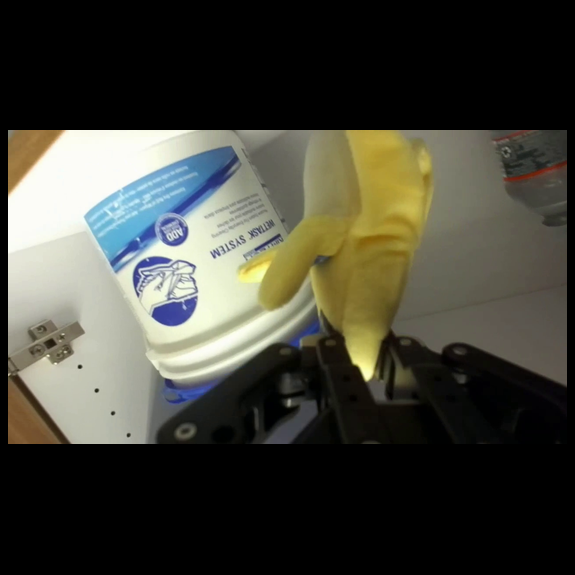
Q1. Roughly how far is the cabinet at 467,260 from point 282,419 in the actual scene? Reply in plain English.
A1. I'd say 35.9 cm.

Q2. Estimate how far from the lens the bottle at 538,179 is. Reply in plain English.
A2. That's 24.3 cm.

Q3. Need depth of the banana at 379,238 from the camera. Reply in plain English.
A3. Looks like 14.0 cm.

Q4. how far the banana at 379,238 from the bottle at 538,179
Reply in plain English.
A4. Around 19.2 cm.

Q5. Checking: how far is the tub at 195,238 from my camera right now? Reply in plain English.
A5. That's 23.7 cm.

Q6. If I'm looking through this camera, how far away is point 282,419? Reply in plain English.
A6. That's 11.9 cm.

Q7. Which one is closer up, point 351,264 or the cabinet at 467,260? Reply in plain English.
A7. Looks like point 351,264.

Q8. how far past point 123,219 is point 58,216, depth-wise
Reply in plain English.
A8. Around 4.6 cm, I think.

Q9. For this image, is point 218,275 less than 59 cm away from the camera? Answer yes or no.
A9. Yes

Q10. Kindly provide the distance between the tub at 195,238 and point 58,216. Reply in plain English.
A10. They're about 14.2 cm apart.

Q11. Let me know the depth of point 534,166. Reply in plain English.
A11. It's about 24.0 cm away.

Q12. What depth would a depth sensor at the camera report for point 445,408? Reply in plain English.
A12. About 8.4 cm.

